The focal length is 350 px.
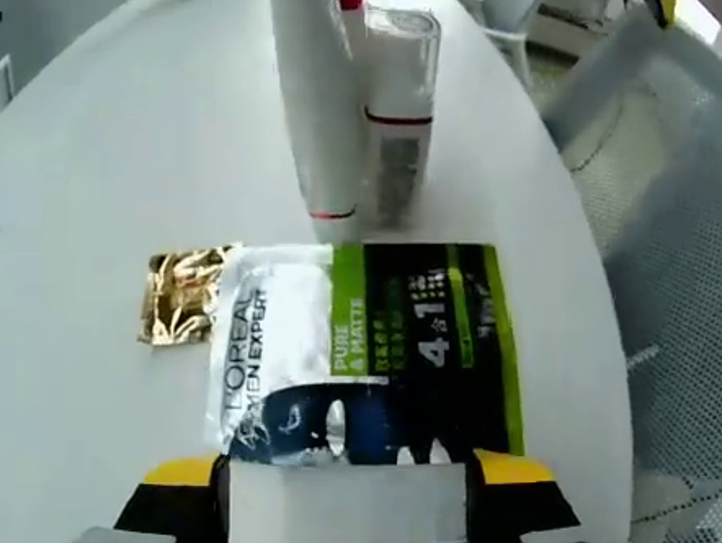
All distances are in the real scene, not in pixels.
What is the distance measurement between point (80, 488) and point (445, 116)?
367 mm

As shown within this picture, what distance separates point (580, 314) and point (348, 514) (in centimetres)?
16.7

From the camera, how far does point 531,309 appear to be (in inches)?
6.93

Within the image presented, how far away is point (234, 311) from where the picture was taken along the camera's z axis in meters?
0.175

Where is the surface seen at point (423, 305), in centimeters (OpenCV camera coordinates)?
(3.2, 1.7, 17.4)

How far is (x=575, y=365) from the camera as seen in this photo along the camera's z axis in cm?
16.0

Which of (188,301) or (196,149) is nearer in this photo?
(188,301)

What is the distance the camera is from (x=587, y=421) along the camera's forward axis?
14.5cm

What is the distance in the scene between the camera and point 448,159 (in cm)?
23.1

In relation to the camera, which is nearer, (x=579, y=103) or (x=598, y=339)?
(x=598, y=339)

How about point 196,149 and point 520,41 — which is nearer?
point 196,149

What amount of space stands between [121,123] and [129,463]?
335 millimetres

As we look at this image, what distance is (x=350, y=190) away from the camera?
0.155m

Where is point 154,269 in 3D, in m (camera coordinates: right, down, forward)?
(-0.129, -0.004, 0.190)

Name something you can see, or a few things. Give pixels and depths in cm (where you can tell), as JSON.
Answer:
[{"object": "gold sachet", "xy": [183, 295], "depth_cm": 18.1}, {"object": "red band", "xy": [402, 121]}, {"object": "tall white tube", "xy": [311, 72], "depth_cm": 9.5}, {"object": "white round table", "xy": [74, 203], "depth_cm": 22.9}, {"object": "grey mesh chair", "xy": [711, 316]}]

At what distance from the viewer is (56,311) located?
177 millimetres

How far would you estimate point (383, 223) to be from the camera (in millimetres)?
189

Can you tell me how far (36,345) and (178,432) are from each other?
149mm
